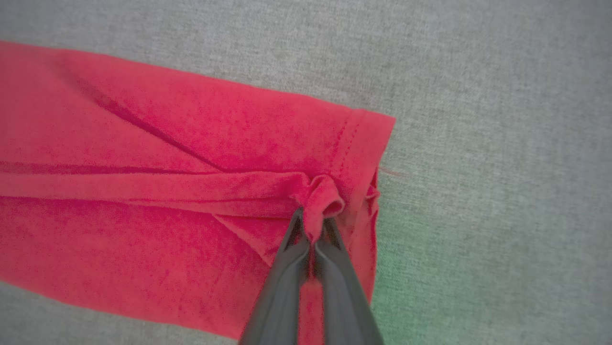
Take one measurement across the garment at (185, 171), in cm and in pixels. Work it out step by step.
True span ≈ 11.7 cm
Opposite edges: (155, 321), (204, 77)
Span in pixels = √((204 − 155)² + (321 − 77)²) = 249 px
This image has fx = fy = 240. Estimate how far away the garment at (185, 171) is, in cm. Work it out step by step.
Depth = focal length × true span ÷ span in pixels = 240 × 11.7 ÷ 249 = 11.3 cm
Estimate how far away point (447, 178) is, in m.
0.112
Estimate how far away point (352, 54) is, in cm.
12.2
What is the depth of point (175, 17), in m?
0.129
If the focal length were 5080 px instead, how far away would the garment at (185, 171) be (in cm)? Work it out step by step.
Depth = focal length × true span ÷ span in pixels = 5080 × 11.7 ÷ 249 = 238.7 cm
